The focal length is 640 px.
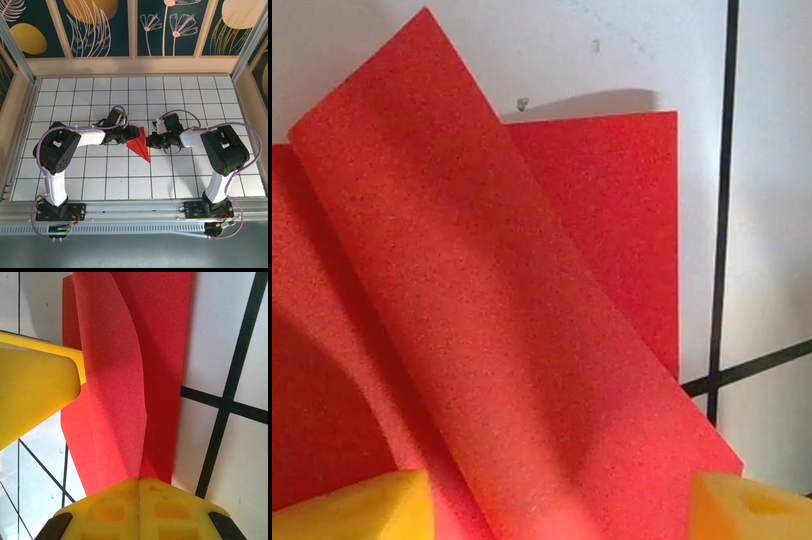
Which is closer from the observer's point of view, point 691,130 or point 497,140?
point 497,140

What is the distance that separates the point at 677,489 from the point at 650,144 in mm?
62

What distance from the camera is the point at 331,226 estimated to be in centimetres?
8.1

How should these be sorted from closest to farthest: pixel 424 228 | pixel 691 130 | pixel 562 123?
pixel 424 228 → pixel 562 123 → pixel 691 130

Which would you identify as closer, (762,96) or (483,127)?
(483,127)

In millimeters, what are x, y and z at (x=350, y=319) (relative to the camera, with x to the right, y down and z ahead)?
(-25, 7, 85)

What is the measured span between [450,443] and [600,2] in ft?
0.247

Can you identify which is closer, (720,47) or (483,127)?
(483,127)

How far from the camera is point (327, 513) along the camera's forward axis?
7.6 centimetres

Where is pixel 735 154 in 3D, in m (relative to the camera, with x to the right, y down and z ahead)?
(0.042, -0.025, 0.138)

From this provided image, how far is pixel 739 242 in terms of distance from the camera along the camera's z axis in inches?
5.64

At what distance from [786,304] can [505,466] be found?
9.8 centimetres

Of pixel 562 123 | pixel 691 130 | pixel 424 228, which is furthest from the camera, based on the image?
pixel 691 130

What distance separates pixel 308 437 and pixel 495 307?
3.0 centimetres

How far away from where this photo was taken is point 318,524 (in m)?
0.074

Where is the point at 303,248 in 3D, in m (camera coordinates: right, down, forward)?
(-0.030, -0.003, 0.079)

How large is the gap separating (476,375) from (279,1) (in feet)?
0.174

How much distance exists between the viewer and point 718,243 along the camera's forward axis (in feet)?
0.453

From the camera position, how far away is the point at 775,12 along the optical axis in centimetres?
14.1

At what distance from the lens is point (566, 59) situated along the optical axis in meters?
0.104

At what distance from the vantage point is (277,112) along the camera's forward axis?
0.249ft

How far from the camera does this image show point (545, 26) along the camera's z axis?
0.329ft
